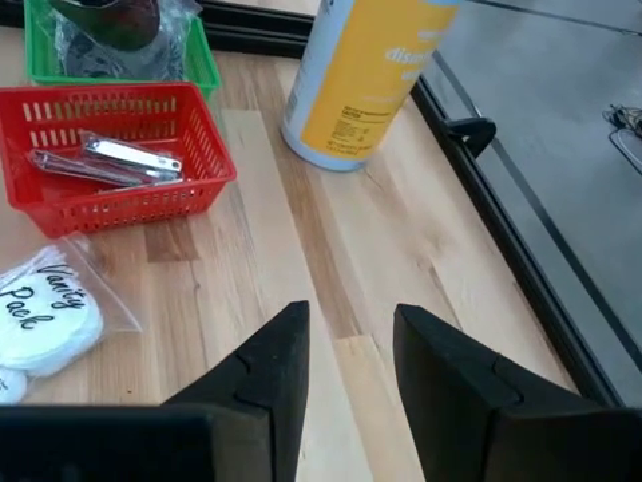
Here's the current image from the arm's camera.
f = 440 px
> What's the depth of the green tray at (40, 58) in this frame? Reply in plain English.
About 0.357 meters.
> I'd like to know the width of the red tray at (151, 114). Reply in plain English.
Something like 0.152 meters.
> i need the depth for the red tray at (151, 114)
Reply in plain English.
Roughly 0.386 meters from the viewpoint.
